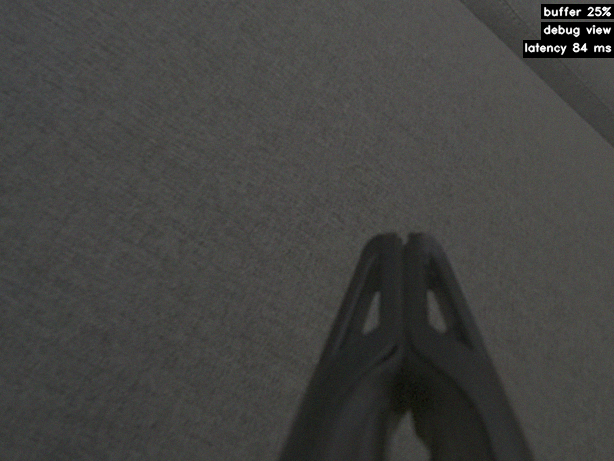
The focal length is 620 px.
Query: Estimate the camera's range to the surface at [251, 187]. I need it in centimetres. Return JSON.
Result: {"estimate_cm": 19.6}
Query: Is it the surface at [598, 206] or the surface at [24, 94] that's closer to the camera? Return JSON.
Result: {"estimate": "surface at [24, 94]"}
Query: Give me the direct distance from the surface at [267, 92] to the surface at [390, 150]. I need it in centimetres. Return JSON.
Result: {"estimate_cm": 5.5}
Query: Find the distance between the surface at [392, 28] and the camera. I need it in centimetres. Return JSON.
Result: {"estimate_cm": 30.1}
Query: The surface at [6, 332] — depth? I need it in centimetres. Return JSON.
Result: {"estimate_cm": 14.4}
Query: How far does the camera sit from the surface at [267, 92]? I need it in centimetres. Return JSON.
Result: {"estimate_cm": 22.1}
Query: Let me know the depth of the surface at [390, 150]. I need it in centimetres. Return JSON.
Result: {"estimate_cm": 24.5}
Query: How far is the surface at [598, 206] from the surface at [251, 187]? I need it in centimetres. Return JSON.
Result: {"estimate_cm": 23.6}
